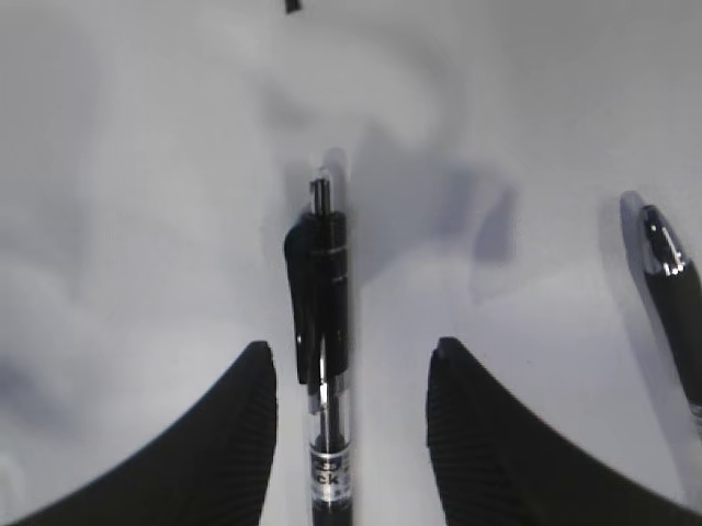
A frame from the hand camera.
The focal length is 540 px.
Query: which one is more distant the spot at 433,418 or the pen at 326,330
Result: the pen at 326,330
Query: Does the gap between the lens and the spot at 421,49 exceed 2 inches?
Result: yep
Query: What distance separates the spot at 173,288 from the camera? Round it. Don't use digits.
Result: six inches
Query: From where this photo was taken, how far away is the spot at 281,217? Round it. Don't use digits.
Result: six inches
Query: How far from the camera would you say the spot at 56,477 is? Round it. Don't use digits.
Result: seven inches
Query: Camera-to-spot at 13,254 range? Round it. Don't use digits.
Result: six inches
Query: Distance, the pen at 326,330 to the spot at 173,288? Round it. Don't use digits.
Result: two inches
Query: So how far away from us is the spot at 187,279 in this picture? Round it. Don't use digits.
Result: six inches
